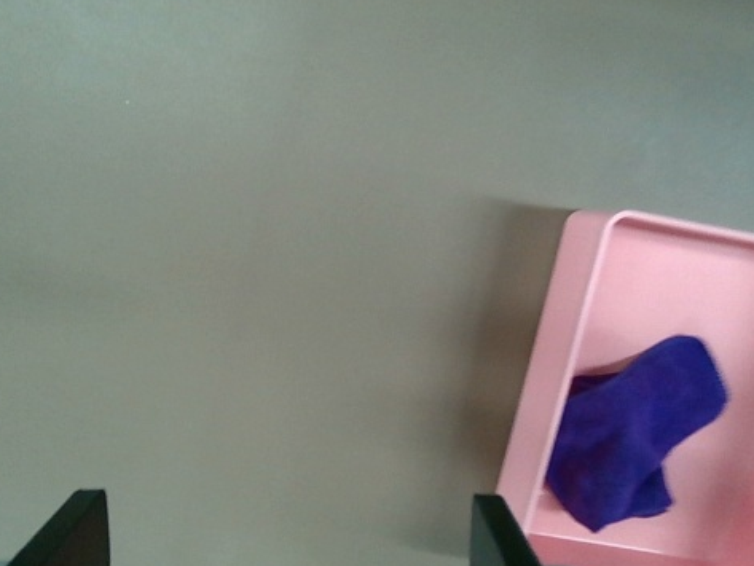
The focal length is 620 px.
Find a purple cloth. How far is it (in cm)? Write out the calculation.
Location: (625, 420)
Endpoints: (579, 521), (679, 336)
Size in pixels = √((679 − 579)² + (521 − 336)²) = 210 px
True size ≈ 18.1 cm
Depth = focal length × true size ÷ size in pixels = 620 × 18.1 ÷ 210 = 53.4 cm
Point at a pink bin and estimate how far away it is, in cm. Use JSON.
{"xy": [750, 539], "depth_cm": 54.5}
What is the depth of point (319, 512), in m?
0.57
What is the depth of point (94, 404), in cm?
55.3
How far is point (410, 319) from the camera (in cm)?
53.1
